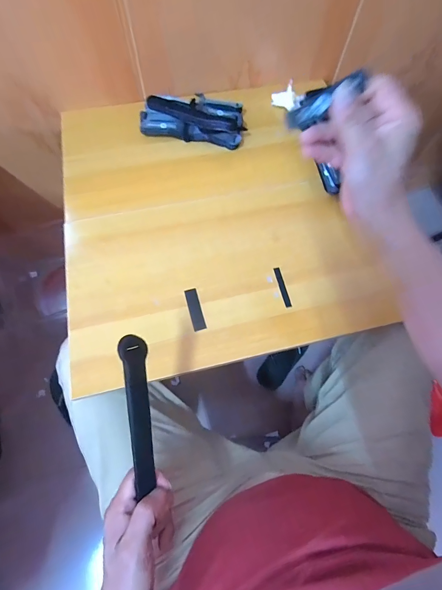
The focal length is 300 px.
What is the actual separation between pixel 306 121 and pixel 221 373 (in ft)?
2.49

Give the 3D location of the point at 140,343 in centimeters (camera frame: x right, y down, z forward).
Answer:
(-8.5, 5.2, 31.3)

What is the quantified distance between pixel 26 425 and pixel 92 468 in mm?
645

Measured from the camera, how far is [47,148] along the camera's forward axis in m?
0.71

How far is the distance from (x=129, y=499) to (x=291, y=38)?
83.6 centimetres

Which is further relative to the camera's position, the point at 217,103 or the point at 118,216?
the point at 217,103

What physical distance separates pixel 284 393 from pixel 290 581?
669mm

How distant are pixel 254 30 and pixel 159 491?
2.650ft

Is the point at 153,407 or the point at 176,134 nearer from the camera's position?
the point at 153,407

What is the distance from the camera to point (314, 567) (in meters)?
0.26

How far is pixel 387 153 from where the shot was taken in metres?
0.26

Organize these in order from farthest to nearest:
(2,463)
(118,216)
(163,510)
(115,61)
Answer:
(2,463) > (115,61) > (118,216) > (163,510)

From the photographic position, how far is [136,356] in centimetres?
30.8

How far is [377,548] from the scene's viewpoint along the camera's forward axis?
272 millimetres

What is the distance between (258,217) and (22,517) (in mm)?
992

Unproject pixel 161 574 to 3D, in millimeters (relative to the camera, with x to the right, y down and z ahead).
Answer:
(-72, 340, 361)

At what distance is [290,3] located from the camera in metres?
0.57

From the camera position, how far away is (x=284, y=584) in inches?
10.08

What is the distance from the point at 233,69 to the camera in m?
0.65

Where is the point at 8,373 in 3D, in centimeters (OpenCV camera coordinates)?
(-63.4, 23.4, 88.2)

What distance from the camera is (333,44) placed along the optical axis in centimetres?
61.9

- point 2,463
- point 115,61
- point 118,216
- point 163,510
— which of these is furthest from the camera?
point 2,463

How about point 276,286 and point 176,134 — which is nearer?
point 276,286
